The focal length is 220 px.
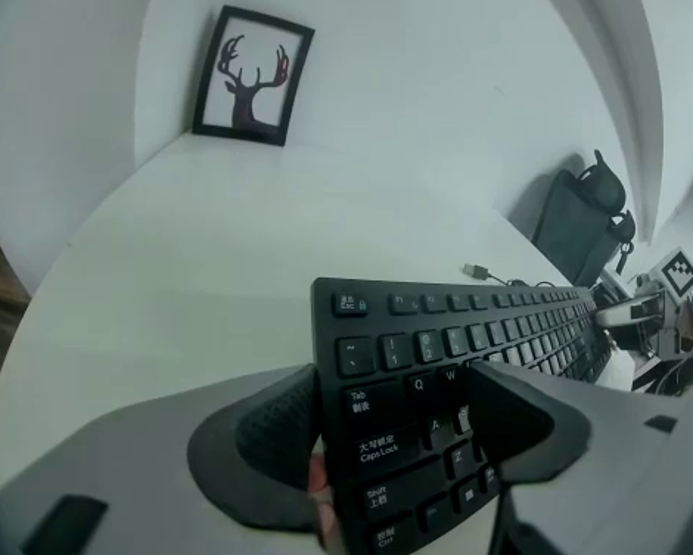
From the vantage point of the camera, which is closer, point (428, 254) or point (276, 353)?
point (276, 353)

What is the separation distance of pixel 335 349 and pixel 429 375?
0.159 ft

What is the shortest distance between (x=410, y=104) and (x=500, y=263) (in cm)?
35.3

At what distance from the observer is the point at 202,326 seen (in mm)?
125

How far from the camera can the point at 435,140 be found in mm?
415

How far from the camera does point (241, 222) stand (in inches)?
7.61

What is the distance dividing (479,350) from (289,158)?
34.7 cm

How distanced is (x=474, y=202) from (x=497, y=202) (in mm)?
139

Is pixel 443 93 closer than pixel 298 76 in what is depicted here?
No

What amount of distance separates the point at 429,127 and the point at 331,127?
213mm

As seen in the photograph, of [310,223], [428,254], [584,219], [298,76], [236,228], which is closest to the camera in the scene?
[236,228]

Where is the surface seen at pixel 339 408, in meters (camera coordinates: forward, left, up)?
(0.093, 0.005, -0.057)

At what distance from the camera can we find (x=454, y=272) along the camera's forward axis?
23.9cm

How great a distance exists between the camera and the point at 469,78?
0.309 metres

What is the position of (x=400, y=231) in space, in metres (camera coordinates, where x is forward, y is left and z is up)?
(0.266, -0.066, 0.058)

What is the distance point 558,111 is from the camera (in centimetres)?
34.8

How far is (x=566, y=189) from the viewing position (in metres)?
0.481

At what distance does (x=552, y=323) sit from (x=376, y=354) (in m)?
0.160

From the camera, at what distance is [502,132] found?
405mm

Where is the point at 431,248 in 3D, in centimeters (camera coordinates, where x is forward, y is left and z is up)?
(26.0, -10.4, 3.5)

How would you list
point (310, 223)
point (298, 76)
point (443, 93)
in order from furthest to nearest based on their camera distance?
point (443, 93) > point (298, 76) > point (310, 223)

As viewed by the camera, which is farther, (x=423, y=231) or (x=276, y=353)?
(x=423, y=231)

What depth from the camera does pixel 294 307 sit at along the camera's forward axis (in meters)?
0.154
